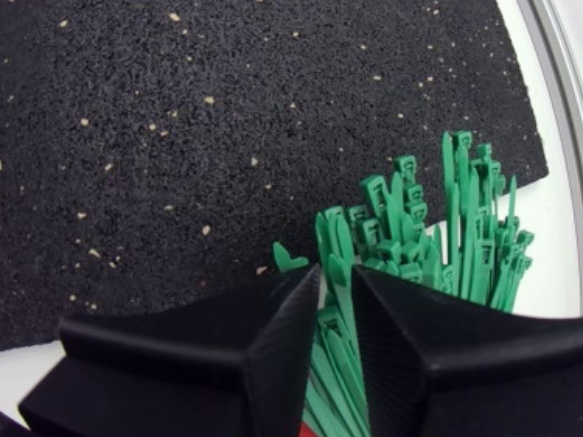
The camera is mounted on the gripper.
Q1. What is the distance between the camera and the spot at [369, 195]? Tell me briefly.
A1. Depth: 125 mm.

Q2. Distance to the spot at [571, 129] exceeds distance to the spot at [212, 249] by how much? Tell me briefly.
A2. My estimate is 131 mm.

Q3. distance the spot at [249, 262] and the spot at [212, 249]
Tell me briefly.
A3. Just about 22 mm.

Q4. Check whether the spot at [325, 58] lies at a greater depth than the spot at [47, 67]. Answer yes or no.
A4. yes

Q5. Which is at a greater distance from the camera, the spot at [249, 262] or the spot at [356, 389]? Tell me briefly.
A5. I think the spot at [249, 262].

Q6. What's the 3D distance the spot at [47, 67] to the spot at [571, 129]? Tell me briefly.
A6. About 509 mm, straight-line.

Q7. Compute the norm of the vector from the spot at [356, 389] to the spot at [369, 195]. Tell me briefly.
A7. Approximately 78 mm.

